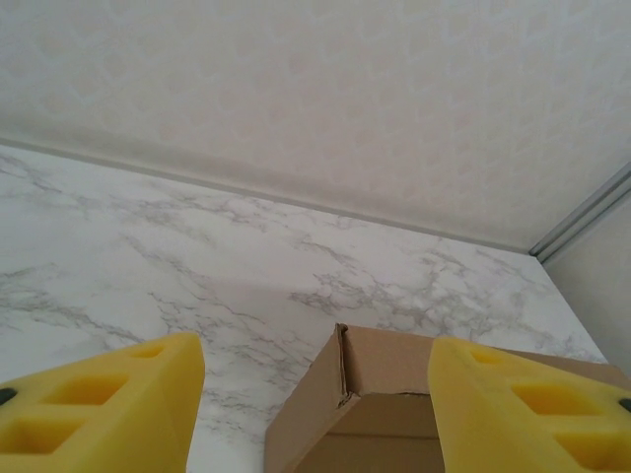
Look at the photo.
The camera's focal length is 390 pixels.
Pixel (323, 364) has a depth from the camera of 258 mm.
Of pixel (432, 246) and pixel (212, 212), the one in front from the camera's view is pixel (212, 212).
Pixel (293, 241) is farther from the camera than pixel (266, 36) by 99 mm.
